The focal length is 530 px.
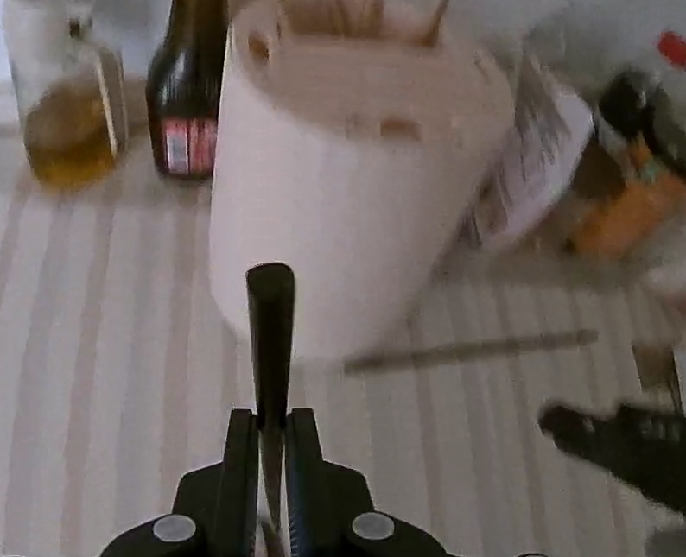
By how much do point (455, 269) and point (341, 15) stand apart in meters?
0.227

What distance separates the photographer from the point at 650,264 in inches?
16.62

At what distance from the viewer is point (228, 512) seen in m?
0.078

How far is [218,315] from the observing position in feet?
1.143

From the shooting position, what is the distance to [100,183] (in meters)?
0.373

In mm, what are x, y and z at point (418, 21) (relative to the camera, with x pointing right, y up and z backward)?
(45, 140, -263)

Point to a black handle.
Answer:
(269, 330)

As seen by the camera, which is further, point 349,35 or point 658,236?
point 658,236

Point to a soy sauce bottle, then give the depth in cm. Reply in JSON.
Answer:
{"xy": [190, 45], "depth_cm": 29.5}

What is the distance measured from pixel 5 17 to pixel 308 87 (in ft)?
0.689

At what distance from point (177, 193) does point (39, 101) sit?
130 millimetres

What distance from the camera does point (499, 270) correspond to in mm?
432

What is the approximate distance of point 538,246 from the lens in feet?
1.338

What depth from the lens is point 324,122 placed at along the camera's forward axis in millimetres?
196

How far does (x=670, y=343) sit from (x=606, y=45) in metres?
0.285

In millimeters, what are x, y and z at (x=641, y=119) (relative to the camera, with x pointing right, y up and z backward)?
(238, 122, -352)

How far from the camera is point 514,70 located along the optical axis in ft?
1.113

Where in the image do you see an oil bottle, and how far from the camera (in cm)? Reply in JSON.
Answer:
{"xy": [65, 88], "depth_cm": 29.4}

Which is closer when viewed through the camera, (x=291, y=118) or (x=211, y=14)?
(x=291, y=118)

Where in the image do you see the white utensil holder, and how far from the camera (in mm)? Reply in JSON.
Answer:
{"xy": [341, 200], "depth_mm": 218}

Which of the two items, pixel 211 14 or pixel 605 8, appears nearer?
pixel 211 14
